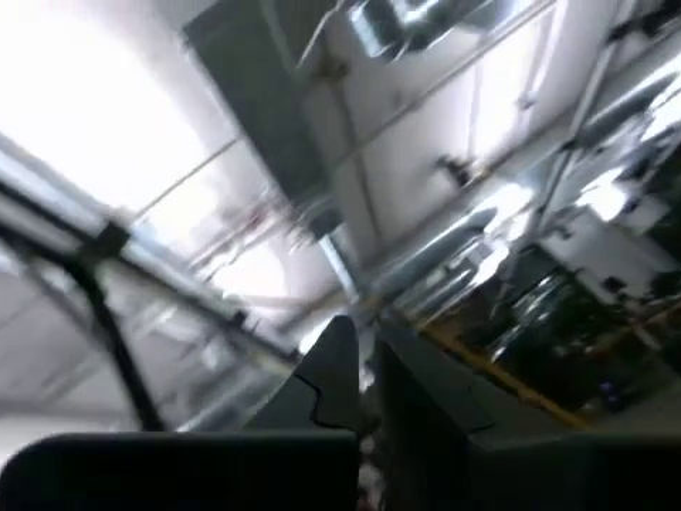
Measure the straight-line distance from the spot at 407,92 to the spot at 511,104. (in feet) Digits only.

3.1

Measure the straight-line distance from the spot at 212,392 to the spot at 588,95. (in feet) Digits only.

11.9

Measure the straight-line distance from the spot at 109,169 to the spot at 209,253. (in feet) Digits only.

2.6

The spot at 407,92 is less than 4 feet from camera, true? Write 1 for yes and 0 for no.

0

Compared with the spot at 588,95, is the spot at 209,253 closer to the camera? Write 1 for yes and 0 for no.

1

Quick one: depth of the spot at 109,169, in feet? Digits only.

5.7

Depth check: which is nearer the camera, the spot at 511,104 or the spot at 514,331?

spot at 511,104

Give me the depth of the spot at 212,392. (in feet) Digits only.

12.1

